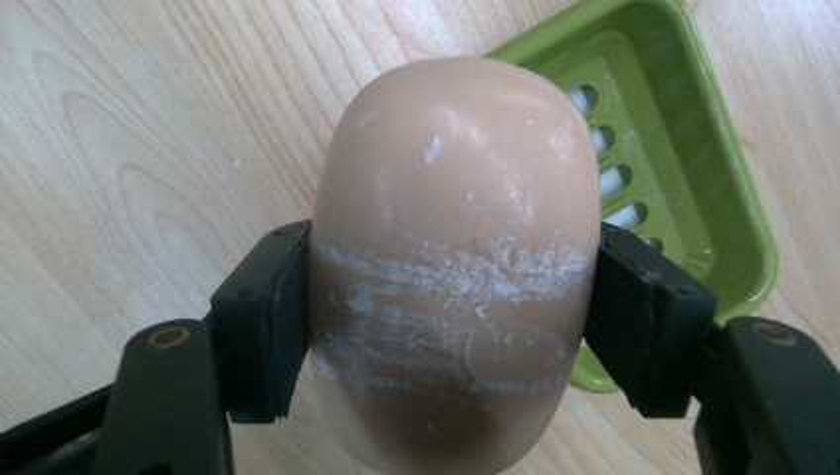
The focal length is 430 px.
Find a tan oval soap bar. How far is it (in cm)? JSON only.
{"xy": [456, 222], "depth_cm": 7.3}
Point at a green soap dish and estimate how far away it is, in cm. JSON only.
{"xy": [617, 50], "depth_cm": 15.8}
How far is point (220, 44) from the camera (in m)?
0.154
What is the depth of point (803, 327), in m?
0.213
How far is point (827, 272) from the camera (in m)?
0.209
